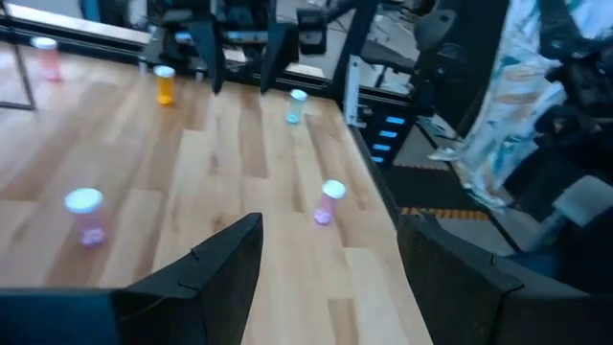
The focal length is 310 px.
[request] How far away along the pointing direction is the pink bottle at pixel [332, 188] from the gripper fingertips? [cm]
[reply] Roughly 26.9 cm
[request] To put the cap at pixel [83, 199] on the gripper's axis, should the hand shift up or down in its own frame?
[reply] Down
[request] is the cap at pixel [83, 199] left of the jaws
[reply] Yes
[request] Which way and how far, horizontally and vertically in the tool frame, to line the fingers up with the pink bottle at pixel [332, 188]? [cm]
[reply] 2.0 cm to the right / 9.6 cm down
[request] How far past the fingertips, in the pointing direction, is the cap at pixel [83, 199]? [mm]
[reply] Roughly 163 mm
